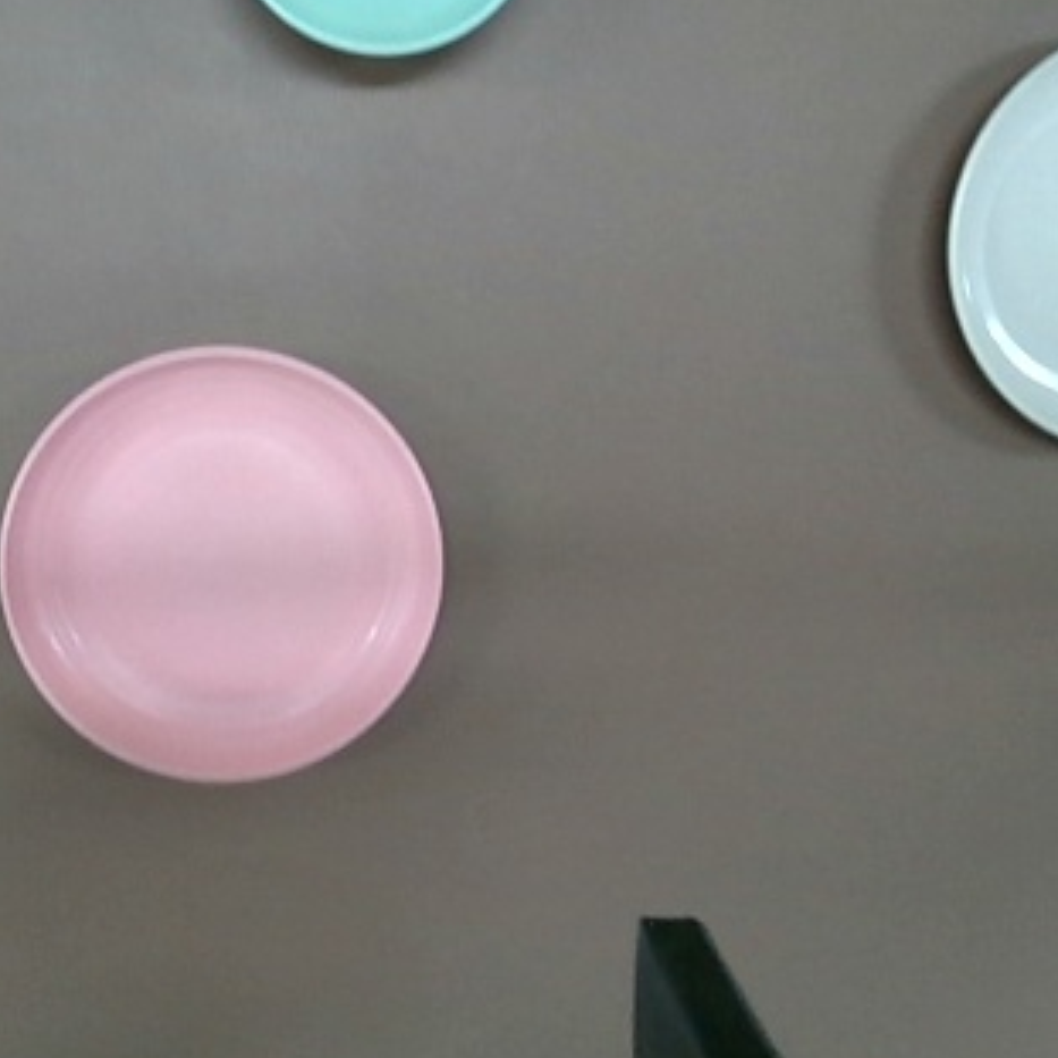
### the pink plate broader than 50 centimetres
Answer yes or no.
No

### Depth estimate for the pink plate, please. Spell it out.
Sixty-one centimetres

